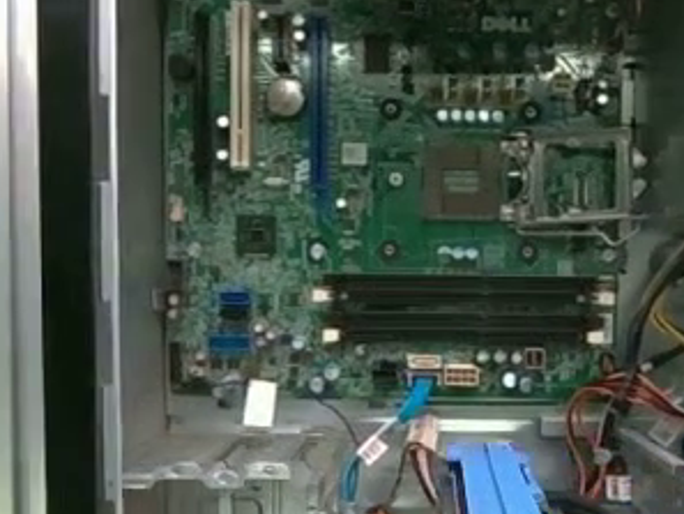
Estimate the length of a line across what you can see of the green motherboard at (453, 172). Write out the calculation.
Physical size ≈ 24.4 cm
Endpoints: (169, 167), (634, 176)
Apparent size = sqrt((634 - 169)^2 + (176 - 167)^2) = 465 px
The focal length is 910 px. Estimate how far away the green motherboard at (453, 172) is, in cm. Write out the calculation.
Distance from the camera = focal length * physical size / apparent size = 910 * 24.4 / 465 = 47.8 cm
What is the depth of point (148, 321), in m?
0.457
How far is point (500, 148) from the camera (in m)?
0.487
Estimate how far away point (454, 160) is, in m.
0.485
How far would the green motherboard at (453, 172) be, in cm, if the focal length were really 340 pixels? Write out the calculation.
Distance from the camera = focal length * physical size / apparent size = 340 * 24.4 / 465 = 17.8 cm
